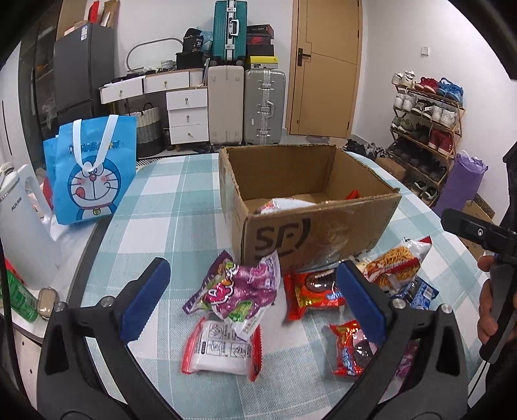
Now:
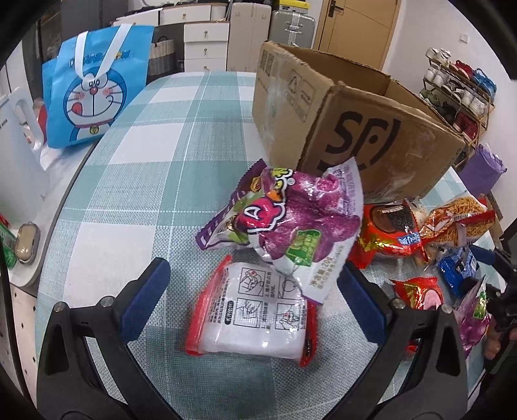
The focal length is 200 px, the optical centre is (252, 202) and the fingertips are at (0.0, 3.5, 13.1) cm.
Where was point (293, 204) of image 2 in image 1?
[238, 286]
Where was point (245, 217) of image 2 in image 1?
[208, 296]
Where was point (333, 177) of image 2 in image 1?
[263, 265]
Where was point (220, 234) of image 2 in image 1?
[197, 305]
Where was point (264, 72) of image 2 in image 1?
[222, 178]
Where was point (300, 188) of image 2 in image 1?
[240, 276]
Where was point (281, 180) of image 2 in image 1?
[228, 272]
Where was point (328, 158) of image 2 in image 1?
[259, 252]
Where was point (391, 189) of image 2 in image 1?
[328, 255]
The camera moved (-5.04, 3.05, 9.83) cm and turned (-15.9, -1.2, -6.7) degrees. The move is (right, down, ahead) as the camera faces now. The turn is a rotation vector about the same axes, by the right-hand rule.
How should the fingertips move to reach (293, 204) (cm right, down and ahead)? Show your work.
In image 1: (238, 286)
Lens distortion: small
With the camera's turn undone = (238, 286) rotated by (15.9, 1.2, 6.7) degrees = (237, 224)
Parallax in x = 237 - 293 = -56 px
Pixels from centre = 237 - 252 = -15 px
Depth = (focal length * move right - pixels from centre * move ahead) / parallax = (200 * (-5.04) - (-15) * 9.83) / (-56) = (-1008 - (-147.45)) / (-56) = -860.55 / (-56) = 15.4 cm
Right of the camera = (x - centre x) * depth / focal length = (293 - 252) * 15.4 / 200 = 3.2 cm
Down from the camera = (y - centre y) * depth / focal length = (204 - 202) * 15.4 / 200 = 0.2 cm
From the fingertips = (right, down, depth) - fingertips = (3.2, 0.2, 15.4) - (0.0, 3.5, 13.1) = (3.2, -3.3, 2.3) cm
Between the fingers? no
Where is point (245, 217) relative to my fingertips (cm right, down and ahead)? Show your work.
In image 1: (208, 296)
Lens distortion: too large to triangulate
Depth ≈ 13.9 cm
Right of the camera = (x - centre x) * depth / focal length = (245 - 252) * 13.9 / 200 = -0.5 cm
Down from the camera = (y - centre y) * depth / focal length = (217 - 202) * 13.9 / 200 = 1.0 cm
From the fingertips = (right, down, depth) - fingertips = (-0.5, 1.0, 13.9) - (0.0, 3.5, 13.1) = (-0.5, -2.5, 0.8) cm
Between the fingers? no
